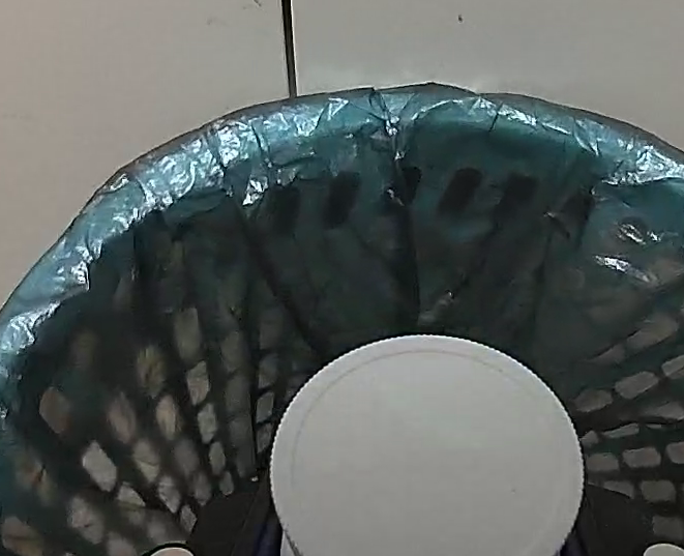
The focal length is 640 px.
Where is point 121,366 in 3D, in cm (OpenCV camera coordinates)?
(-7.0, 2.7, 19.2)

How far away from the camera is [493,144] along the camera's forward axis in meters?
0.185

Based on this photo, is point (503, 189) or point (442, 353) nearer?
point (442, 353)

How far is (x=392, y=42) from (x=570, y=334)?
0.138 metres

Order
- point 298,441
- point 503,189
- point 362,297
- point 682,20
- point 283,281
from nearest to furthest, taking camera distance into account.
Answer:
1. point 298,441
2. point 682,20
3. point 503,189
4. point 283,281
5. point 362,297

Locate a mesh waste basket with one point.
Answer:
[526, 121]

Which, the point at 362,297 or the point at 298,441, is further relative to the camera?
the point at 362,297

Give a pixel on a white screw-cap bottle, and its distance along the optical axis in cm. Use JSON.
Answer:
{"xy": [427, 463], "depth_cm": 6.9}

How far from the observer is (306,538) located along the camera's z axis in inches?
2.53

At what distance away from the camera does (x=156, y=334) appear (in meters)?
0.202

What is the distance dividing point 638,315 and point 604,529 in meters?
0.152

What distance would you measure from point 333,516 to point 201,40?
134 mm

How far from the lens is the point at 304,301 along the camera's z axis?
0.789ft

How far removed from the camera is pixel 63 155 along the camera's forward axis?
19.4cm

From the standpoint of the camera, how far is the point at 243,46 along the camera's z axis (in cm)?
16.4

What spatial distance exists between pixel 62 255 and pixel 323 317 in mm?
119

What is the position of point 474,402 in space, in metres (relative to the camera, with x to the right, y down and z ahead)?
(0.016, 0.015, 0.074)

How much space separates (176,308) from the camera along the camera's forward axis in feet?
0.663

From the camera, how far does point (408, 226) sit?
0.714 feet
